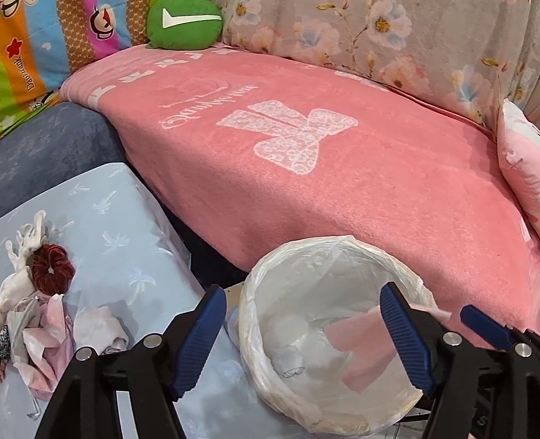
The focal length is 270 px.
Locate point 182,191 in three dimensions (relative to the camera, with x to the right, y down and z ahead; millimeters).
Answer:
(-180, -57, 523)

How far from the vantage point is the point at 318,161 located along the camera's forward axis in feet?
1.395

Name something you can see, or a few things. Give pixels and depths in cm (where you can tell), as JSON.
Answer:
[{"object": "dark red scrunchie", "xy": [52, 269]}, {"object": "round green pillow", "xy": [184, 22], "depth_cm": 85.4}, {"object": "floral grey cover", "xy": [363, 1], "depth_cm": 59.4}, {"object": "striped cartoon quilt", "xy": [40, 13]}, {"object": "pink blanket", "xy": [341, 177], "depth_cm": 40.6}, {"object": "pink cushion", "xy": [535, 190]}]

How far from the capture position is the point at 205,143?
0.435 metres

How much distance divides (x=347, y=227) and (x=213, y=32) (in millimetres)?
1079

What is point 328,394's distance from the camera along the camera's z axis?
1.262 ft

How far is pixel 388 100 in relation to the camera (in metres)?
0.677

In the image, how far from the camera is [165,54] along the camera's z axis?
82.8cm

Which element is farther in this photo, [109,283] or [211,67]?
[211,67]

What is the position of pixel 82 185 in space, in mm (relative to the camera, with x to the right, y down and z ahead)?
(-351, -60, 399)

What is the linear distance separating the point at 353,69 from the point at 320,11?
251 mm

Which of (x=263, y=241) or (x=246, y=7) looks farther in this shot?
(x=246, y=7)

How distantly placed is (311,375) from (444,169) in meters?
0.495

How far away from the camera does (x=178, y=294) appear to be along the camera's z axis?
0.291 m

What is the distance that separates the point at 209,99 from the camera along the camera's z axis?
558mm

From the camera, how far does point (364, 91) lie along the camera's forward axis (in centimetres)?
69.4

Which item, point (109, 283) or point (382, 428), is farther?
point (109, 283)

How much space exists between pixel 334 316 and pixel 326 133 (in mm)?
351
